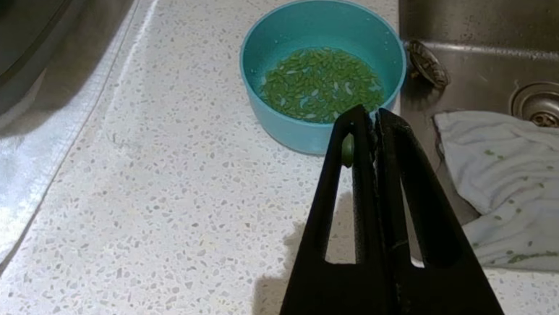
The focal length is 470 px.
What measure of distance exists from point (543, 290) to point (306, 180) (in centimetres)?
16.1

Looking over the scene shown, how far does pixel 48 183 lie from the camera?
31.9cm

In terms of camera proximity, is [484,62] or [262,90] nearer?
[262,90]

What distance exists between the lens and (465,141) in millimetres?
526

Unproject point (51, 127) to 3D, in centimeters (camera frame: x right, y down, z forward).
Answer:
(-15.7, -2.1, 34.0)

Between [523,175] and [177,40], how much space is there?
392mm

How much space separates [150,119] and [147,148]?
0.023 metres

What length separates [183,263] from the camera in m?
0.288

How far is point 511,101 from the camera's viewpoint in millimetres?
567

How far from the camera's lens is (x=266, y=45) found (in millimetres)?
315

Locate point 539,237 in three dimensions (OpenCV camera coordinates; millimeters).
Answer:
(269, 84, 458)

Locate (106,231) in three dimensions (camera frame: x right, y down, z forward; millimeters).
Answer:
(-106, 45, 302)

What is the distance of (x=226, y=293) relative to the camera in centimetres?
27.7

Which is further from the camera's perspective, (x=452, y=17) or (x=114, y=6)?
(x=452, y=17)

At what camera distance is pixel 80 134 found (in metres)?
0.338

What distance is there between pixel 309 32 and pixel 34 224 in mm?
217

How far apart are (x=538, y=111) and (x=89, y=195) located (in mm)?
524

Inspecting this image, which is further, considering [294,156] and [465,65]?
[465,65]

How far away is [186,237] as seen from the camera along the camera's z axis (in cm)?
29.6

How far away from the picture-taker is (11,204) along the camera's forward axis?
31.2cm

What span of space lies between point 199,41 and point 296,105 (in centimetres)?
11.0
